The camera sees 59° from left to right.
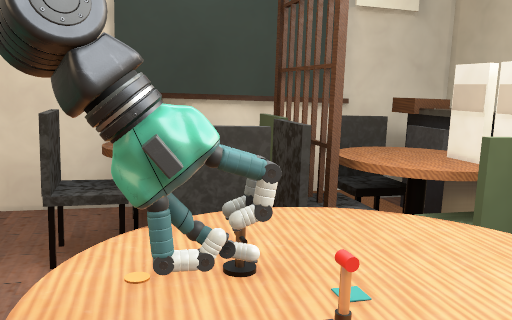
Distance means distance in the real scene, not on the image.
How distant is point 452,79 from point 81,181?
3874 millimetres

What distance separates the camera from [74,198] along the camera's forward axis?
268.7 centimetres

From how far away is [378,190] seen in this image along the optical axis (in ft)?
10.564

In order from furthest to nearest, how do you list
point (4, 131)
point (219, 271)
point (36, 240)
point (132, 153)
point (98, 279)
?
point (4, 131) > point (36, 240) > point (219, 271) > point (98, 279) > point (132, 153)

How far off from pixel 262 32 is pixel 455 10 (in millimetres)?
2177

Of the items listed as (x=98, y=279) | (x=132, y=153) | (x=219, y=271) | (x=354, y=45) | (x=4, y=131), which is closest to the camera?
(x=132, y=153)

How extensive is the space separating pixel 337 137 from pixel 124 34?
2.304 m

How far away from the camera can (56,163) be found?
2.889m

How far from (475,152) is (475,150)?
0.012 m

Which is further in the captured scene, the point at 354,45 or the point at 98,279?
the point at 354,45

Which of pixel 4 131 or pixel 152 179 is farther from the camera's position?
pixel 4 131

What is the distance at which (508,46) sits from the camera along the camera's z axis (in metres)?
4.176

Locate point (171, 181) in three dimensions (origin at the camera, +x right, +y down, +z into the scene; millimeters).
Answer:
(-66, 17, 359)

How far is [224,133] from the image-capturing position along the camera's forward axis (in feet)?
6.970

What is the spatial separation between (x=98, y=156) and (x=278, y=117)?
189.0cm

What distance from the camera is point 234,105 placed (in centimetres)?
433.8

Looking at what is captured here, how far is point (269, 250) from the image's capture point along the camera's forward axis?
1044mm

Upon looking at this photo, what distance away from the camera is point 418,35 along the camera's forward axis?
4.768 m

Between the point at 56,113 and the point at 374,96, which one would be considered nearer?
the point at 56,113

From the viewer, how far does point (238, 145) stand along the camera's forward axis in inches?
84.74

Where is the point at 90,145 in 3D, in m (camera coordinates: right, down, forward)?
(-1.460, -0.128, 4.032)

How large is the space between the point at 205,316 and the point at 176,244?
0.351m

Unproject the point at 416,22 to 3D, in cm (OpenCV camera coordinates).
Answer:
(166.4, -142.5, 473.8)
